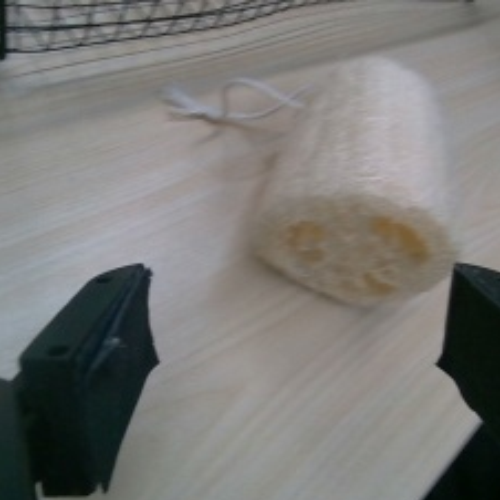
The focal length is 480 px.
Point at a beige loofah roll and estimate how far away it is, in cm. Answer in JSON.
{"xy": [350, 233], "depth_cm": 14.9}
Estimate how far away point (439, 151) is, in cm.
15.8
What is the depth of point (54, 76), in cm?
18.0
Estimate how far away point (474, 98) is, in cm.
31.1
